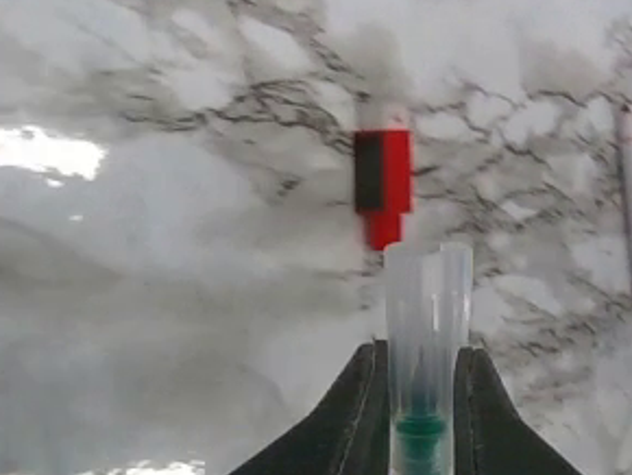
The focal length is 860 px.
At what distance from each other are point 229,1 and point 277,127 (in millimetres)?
32

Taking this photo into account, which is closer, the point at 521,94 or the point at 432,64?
the point at 432,64

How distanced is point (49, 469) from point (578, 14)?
236 millimetres

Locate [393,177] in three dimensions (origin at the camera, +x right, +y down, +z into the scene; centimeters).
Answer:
(2.1, -1.6, 23.2)

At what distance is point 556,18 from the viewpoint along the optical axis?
0.985 feet

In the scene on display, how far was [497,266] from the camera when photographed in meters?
0.29

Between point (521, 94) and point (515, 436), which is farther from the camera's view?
point (521, 94)

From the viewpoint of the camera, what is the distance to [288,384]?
229 mm

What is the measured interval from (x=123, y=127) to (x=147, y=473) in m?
0.08

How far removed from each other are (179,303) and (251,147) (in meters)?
0.04

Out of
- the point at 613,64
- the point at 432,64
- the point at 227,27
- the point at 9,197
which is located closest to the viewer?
the point at 9,197

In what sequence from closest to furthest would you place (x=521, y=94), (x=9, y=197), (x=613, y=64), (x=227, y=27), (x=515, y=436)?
(x=515, y=436) → (x=9, y=197) → (x=227, y=27) → (x=521, y=94) → (x=613, y=64)

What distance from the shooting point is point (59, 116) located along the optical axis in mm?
186

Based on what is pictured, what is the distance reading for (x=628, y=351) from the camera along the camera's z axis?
352 millimetres

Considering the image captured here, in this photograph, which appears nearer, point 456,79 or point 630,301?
point 456,79

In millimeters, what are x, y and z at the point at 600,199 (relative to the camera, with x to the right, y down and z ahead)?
(113, -15, 328)

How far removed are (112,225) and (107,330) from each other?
2.3 cm

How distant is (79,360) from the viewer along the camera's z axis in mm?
191

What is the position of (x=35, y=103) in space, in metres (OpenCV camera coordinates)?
(-0.055, -0.027, 0.182)

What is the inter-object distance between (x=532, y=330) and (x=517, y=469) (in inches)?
8.77

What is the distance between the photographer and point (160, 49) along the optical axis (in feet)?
0.66

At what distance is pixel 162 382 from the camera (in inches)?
8.05

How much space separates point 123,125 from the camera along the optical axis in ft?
0.64
